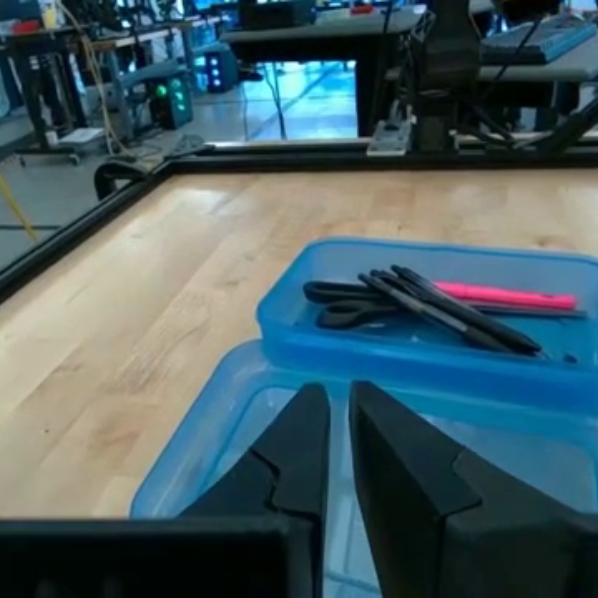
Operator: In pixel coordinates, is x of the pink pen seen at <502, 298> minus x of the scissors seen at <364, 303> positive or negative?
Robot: Positive.
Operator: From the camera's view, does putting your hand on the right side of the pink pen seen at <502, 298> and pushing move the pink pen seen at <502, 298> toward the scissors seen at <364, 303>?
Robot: Yes.
